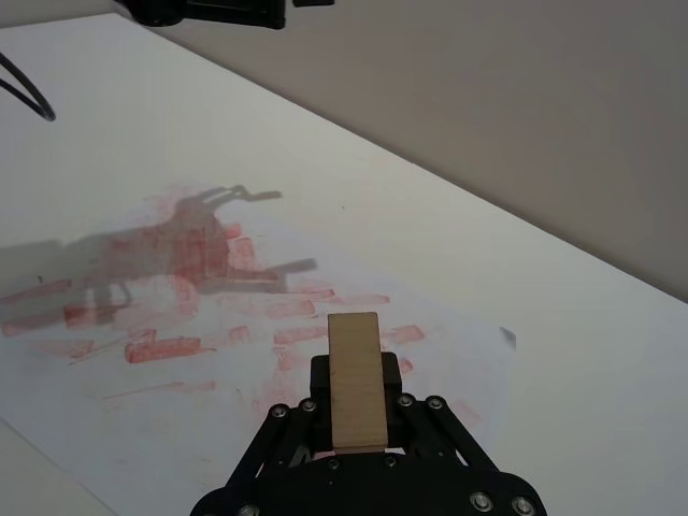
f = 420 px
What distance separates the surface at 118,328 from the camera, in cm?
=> 25.2 cm.
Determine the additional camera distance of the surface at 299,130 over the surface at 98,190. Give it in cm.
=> 8.2 cm.
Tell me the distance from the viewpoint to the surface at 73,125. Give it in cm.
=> 36.7 cm.
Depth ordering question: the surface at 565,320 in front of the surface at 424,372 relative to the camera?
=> No.
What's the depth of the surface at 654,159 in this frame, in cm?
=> 28.6 cm.
